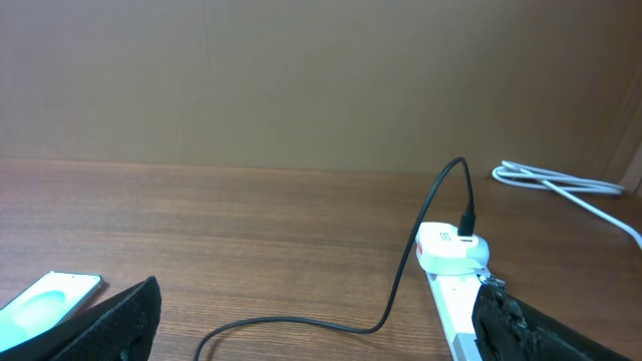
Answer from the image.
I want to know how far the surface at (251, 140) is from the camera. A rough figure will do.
62 centimetres.
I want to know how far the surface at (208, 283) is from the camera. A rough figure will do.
36 centimetres.
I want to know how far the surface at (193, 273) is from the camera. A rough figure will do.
37 centimetres.
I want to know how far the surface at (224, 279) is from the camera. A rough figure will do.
36 centimetres.
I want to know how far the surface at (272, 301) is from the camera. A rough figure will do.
34 centimetres.
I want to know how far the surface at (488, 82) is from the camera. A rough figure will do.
56 centimetres.
